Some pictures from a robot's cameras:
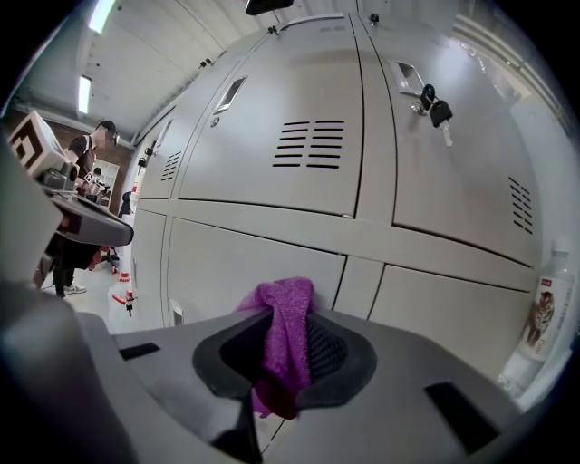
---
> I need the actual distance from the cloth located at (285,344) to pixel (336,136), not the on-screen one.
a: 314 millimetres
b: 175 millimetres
b
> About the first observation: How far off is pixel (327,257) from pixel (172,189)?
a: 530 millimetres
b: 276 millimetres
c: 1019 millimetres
b
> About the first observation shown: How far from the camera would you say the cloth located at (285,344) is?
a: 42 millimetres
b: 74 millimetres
b
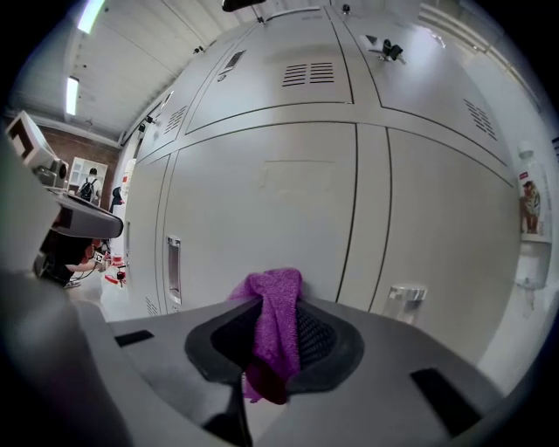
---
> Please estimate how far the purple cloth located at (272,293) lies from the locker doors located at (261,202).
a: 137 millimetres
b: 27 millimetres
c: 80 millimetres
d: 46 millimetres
c
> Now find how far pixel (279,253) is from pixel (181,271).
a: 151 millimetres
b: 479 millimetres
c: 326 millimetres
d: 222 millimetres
a
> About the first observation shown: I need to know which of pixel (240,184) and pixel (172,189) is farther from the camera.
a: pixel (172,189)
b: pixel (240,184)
a
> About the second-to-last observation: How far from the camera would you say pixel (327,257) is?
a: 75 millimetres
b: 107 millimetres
b
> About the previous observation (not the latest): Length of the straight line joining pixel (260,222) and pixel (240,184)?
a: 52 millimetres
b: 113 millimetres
a
